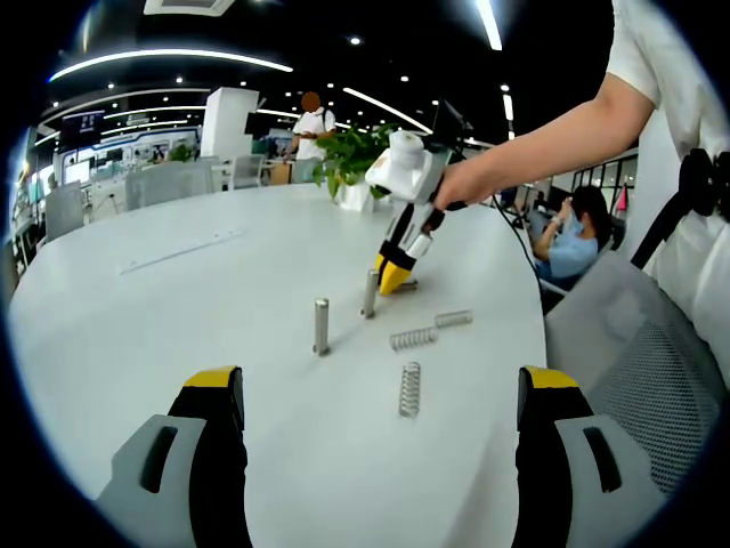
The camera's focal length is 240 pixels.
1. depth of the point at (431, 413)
About 170 mm
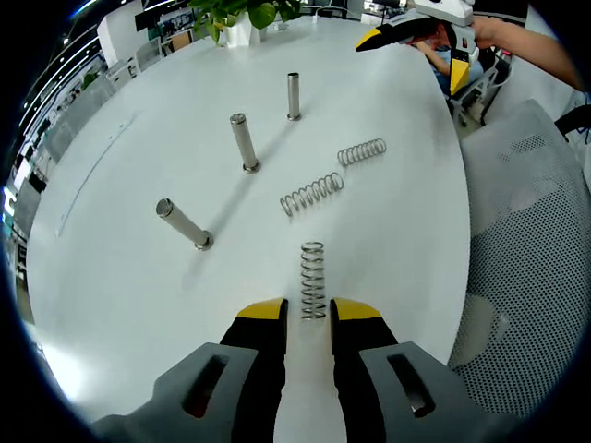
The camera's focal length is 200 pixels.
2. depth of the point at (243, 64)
About 316 mm
